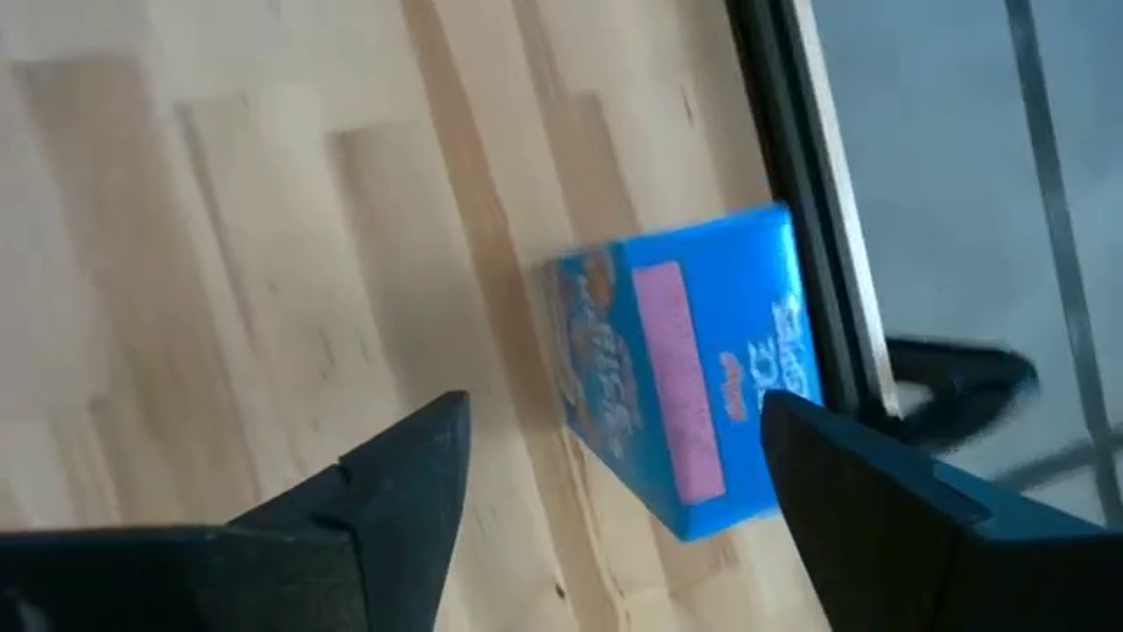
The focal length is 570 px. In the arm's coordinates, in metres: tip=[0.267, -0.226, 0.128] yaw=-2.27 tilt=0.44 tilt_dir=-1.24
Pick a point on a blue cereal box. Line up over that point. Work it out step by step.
Blue cereal box: at (676, 301)
Going straight down, the gripper lands at: (522, 364)
Offset right in the image ≈ 0.016 m
Offset up in the image ≈ 0.023 m
Image right, in the arm's axes = (cos(yaw), sin(yaw)) = (cos(-2.27), sin(-2.27)) = (-0.644, -0.765)
Image up, in the arm's axes = (-sin(yaw), cos(yaw)) = (0.765, -0.644)
Move = offset right * image right + offset up * image up = 0.016 * (-0.644, -0.765) + 0.023 * (0.765, -0.644) = (0.007, -0.027) m
Goal = tip + move = (0.267, -0.226) + (0.007, -0.027) = (0.274, -0.253) m
Distance to move = sqrt(0.007^2 + (-0.027)^2) = 0.028 m
Lined up already (within 0.02 m)? 0.028 >= 0.02, so no
